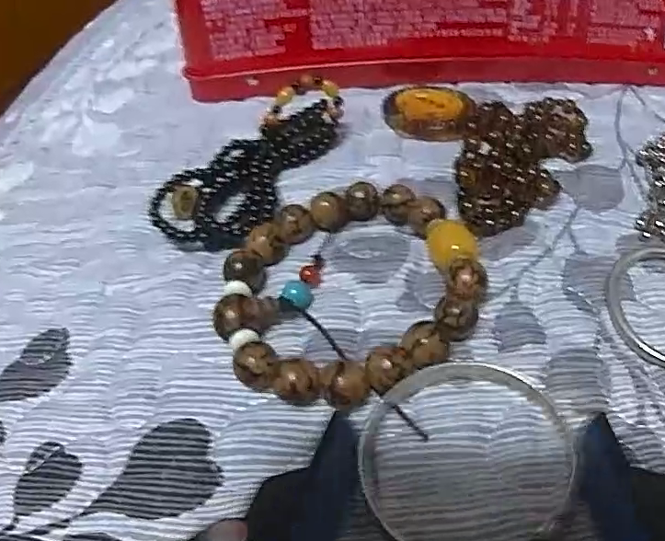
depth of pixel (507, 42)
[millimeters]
Roughly 215 millimeters.
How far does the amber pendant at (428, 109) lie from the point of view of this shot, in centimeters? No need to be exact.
Roughly 21 centimeters from the viewpoint.
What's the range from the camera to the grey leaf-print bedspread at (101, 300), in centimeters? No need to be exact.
It's 17 centimeters away.
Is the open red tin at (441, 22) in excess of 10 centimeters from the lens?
Yes
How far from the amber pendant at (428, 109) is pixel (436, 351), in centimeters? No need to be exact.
Looks like 11 centimeters.
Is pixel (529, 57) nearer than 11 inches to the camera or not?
Yes
